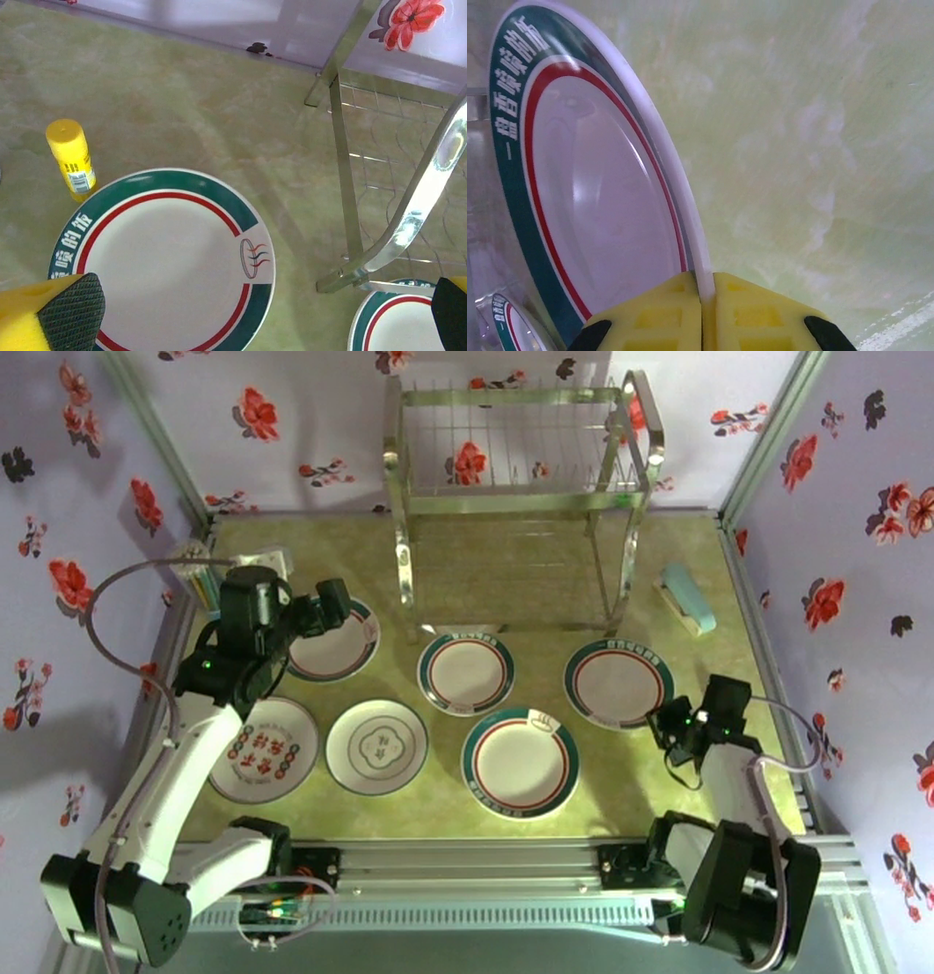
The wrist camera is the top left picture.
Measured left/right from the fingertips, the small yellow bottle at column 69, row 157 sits 16.4 centimeters left.
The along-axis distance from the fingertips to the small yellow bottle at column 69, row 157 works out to 17.5 centimeters.
